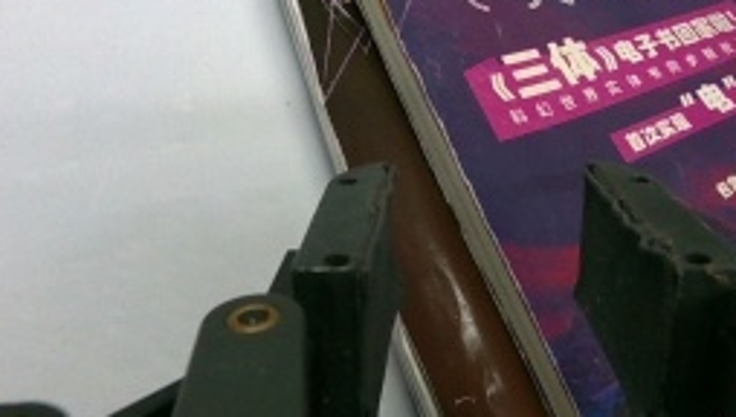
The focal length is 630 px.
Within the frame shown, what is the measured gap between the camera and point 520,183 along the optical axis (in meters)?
0.153

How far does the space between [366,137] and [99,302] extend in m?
0.072

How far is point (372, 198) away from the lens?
0.091 m

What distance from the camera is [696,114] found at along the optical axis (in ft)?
0.593

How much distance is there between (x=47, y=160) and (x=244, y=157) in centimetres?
4.4

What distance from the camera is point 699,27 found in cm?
20.4

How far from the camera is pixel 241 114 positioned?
0.171 meters

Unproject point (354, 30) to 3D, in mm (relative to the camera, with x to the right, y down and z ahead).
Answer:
(-3, -52, 181)

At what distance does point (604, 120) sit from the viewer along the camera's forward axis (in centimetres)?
17.0

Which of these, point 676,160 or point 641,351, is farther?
point 676,160

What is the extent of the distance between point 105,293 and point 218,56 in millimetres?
73

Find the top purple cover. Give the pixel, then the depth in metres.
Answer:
(696, 152), 0.173 metres

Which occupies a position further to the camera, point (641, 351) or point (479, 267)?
point (479, 267)

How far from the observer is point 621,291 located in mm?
84

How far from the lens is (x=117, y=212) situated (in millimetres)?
150

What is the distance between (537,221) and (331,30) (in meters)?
0.080

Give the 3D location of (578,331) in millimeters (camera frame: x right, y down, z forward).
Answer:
(46, 27, 136)

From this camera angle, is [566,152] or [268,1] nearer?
[566,152]
